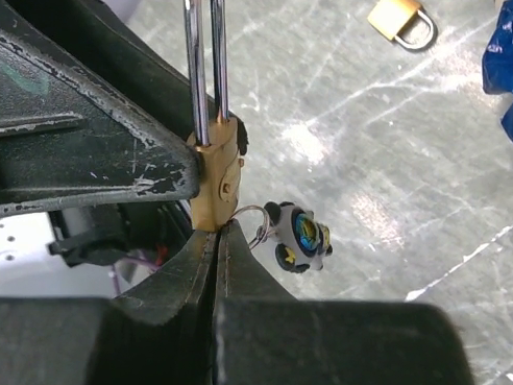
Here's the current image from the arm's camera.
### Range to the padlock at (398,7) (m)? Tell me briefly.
Looking through the camera, the padlock at (398,7) is about 0.354 m away.

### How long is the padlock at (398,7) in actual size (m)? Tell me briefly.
The maximum extent of the padlock at (398,7) is roughly 0.059 m.

